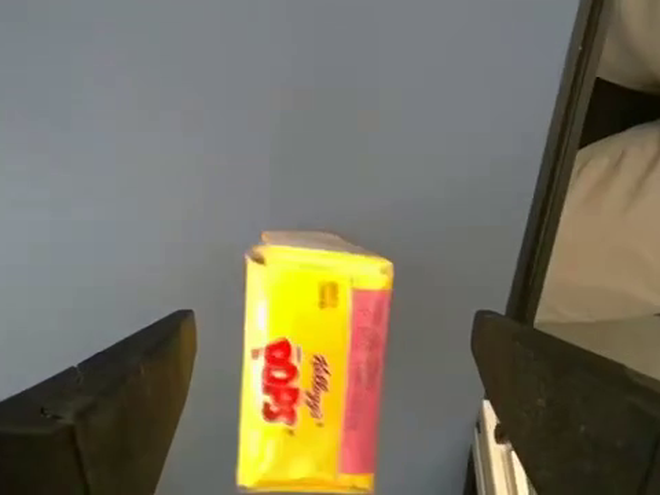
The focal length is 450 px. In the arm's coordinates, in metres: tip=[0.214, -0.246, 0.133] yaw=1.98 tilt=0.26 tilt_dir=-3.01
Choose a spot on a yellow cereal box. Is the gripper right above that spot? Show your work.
Yellow cereal box: at (316, 281)
Where the gripper would land: (325, 311)
Error right in the image ≈ -0.003 m
Error up in the image ≈ 0.009 m
Image right, in the arm's axes = (cos(yaw), sin(yaw)) = (cos(1.98), sin(1.98)) = (-0.398, 0.917)
Image up, in the arm's axes = (-sin(yaw), cos(yaw)) = (-0.917, -0.398)
Move = error right × image right + error up × image up = -0.003 × (-0.398, 0.917) + 0.009 × (-0.917, -0.398) = (-0.007, -0.006) m
Target = tip + move = (0.214, -0.246) + (-0.007, -0.006) = (0.207, -0.252) m
Length of the move = √((-0.007)² + (-0.006)²) = 0.009 m
Lined up (within 0.02 m)? 0.009 < 0.02, so yes
